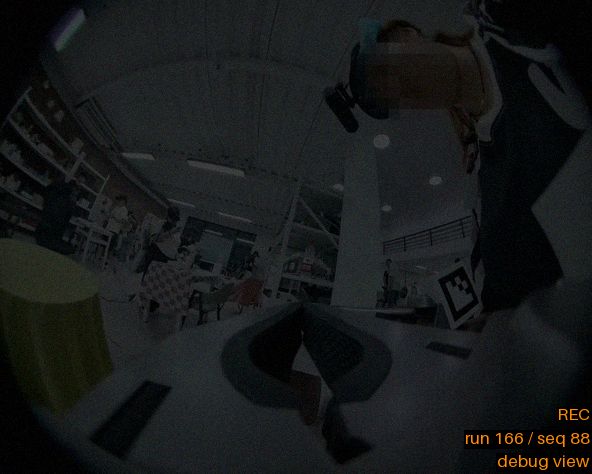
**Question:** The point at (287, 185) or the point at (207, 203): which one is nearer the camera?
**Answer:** The point at (287, 185)

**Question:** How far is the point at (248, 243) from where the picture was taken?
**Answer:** 5.21 m

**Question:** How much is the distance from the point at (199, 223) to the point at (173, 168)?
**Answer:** 2.61 m

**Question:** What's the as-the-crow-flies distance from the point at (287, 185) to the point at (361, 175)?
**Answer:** 1.83 m

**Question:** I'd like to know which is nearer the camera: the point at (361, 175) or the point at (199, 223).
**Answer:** The point at (361, 175)

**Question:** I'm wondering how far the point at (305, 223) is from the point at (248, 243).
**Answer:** 4.27 m

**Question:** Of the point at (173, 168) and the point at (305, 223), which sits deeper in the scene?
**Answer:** The point at (173, 168)

